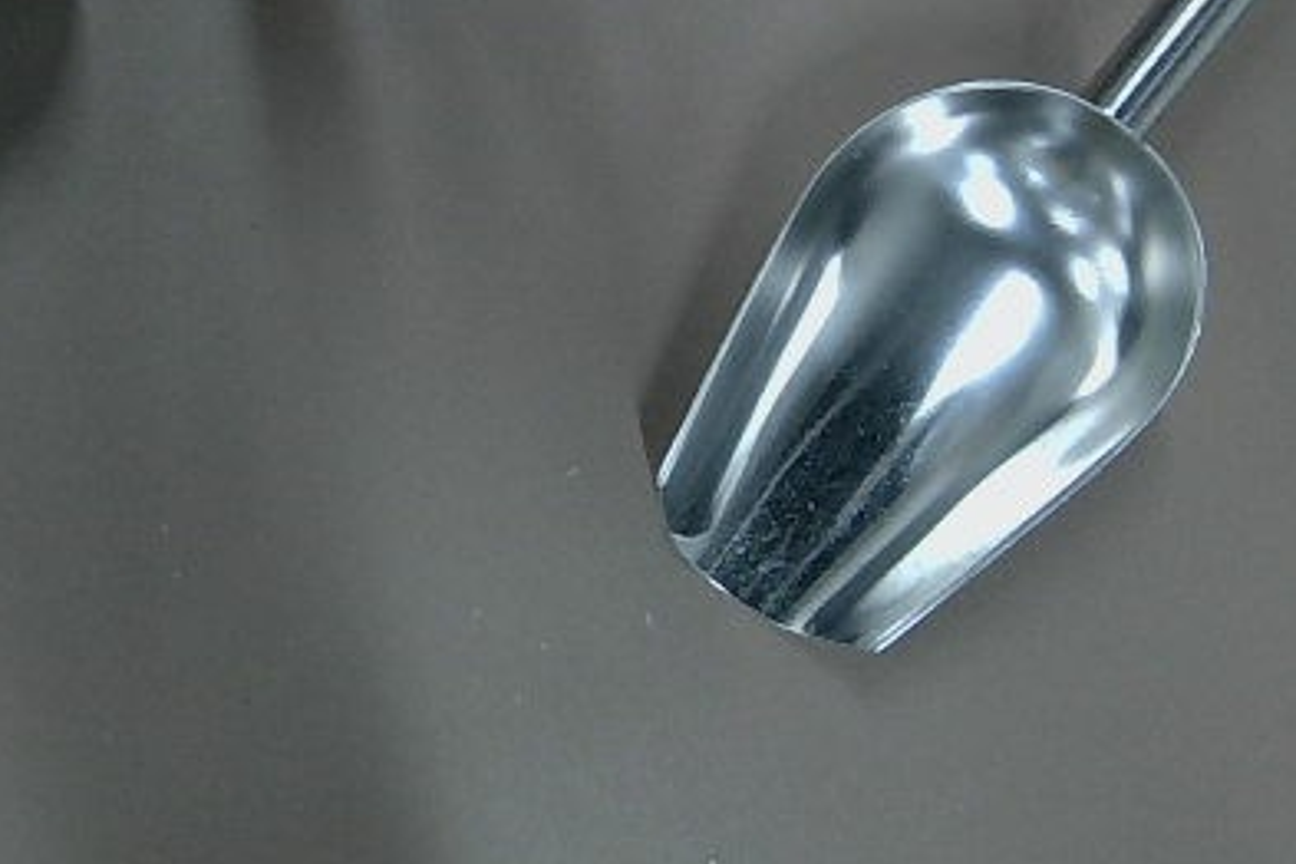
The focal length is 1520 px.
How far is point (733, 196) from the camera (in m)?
0.40
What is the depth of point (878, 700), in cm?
39.2
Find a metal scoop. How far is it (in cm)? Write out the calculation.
Location: (971, 318)
Edge pixels: (954, 86), (1188, 354)
Size in the image = sqrt((1188 - 954)^2 + (354 - 86)^2) = 356 px
Real size: about 8.3 cm
Depth = focal length * real size / size in the image = 1520 * 8.3 / 356 = 35.4 cm
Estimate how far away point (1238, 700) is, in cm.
39.3
